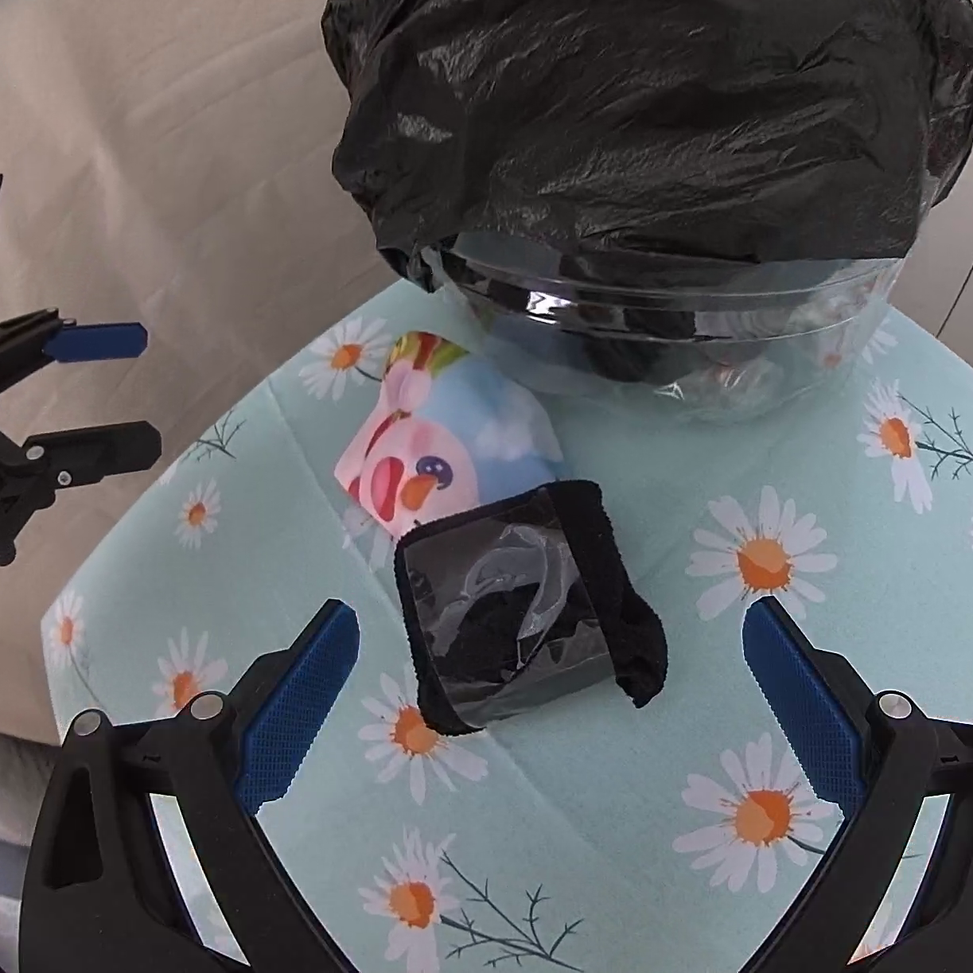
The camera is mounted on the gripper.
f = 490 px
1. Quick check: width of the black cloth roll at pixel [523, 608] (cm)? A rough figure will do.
Looks like 7cm.
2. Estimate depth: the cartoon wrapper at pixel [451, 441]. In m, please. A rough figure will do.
That's 0.18m.
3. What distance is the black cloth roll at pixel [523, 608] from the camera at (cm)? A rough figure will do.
Around 13cm.
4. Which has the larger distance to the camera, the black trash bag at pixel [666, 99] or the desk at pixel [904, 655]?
The more distant is the desk.
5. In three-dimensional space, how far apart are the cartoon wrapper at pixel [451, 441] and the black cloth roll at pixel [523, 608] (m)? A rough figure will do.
Just about 0.08m.
